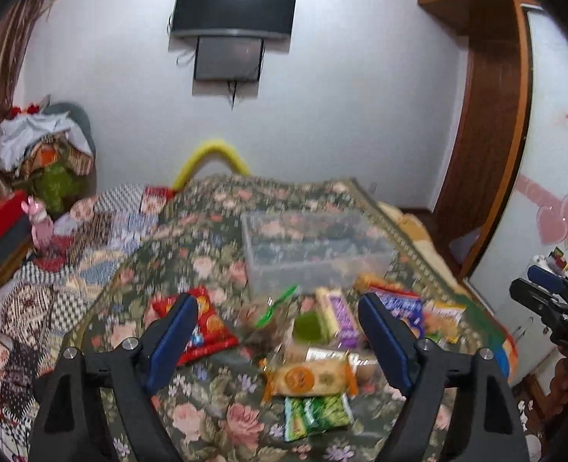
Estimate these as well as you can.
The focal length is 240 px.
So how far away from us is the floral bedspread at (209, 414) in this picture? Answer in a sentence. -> The estimated depth of the floral bedspread at (209, 414) from the camera is 0.177 metres.
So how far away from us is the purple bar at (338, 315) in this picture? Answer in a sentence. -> The estimated depth of the purple bar at (338, 315) from the camera is 0.283 metres.
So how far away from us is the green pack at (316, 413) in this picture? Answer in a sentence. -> The estimated depth of the green pack at (316, 413) from the camera is 0.170 metres.
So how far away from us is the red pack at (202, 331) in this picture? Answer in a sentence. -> The estimated depth of the red pack at (202, 331) from the camera is 0.254 metres.
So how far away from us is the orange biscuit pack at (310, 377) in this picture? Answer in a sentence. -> The estimated depth of the orange biscuit pack at (310, 377) from the camera is 0.189 metres.
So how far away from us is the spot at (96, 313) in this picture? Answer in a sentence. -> The estimated depth of the spot at (96, 313) from the camera is 0.280 metres.
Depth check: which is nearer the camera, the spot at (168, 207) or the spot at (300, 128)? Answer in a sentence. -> When the spot at (168, 207) and the spot at (300, 128) are compared by distance to the camera, the closer is the spot at (168, 207).
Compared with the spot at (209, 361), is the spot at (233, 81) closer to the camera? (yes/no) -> no
